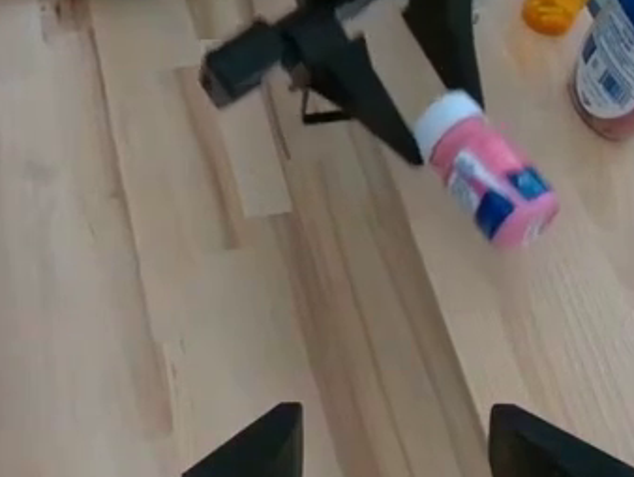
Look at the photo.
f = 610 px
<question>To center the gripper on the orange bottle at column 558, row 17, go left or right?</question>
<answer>Right.</answer>
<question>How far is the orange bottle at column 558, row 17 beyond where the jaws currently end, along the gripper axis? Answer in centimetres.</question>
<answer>38.4 centimetres.</answer>
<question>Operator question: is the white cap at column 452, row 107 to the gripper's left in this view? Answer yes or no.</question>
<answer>No.</answer>
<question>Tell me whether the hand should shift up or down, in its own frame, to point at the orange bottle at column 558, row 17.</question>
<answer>Up.</answer>
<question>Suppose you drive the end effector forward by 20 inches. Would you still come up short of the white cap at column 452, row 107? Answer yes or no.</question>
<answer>No.</answer>
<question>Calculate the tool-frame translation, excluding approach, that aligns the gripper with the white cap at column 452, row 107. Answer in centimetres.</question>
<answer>Right: 4.2 centimetres, then up: 4.9 centimetres.</answer>
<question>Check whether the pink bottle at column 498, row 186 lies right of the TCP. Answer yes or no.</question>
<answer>Yes.</answer>
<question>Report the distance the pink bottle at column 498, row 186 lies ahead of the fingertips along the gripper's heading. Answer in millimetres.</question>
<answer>195 millimetres.</answer>
